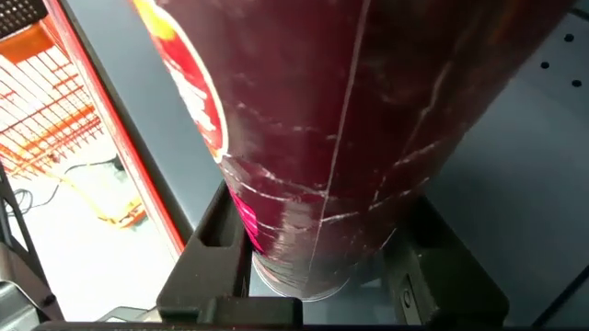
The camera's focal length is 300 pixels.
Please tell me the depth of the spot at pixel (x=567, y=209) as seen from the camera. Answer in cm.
The depth is 20.1 cm.

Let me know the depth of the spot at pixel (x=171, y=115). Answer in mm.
It's roughly 255 mm from the lens.

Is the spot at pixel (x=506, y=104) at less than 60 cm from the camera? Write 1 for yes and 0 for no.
1

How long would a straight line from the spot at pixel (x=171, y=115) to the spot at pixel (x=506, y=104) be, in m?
roughly 0.276 m

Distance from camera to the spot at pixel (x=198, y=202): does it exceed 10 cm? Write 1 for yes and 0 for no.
1

